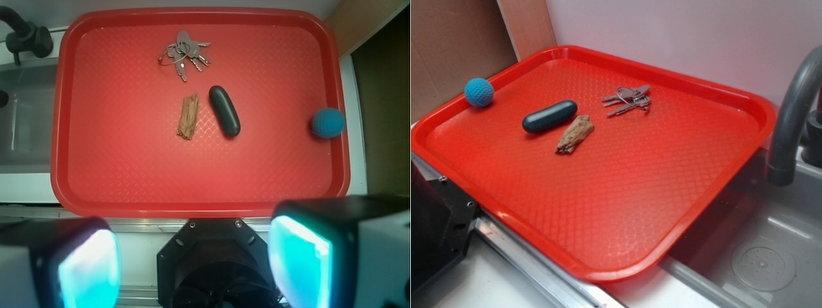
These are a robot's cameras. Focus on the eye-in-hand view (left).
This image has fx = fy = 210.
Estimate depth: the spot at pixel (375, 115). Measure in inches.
about 11.2 inches

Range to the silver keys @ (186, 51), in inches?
about 11.7 inches

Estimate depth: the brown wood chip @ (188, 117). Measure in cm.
about 27.8 centimetres

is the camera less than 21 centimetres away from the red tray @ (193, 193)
no

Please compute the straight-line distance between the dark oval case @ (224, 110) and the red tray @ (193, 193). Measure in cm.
about 11.7 centimetres

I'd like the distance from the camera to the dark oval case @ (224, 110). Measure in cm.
about 27.6 centimetres

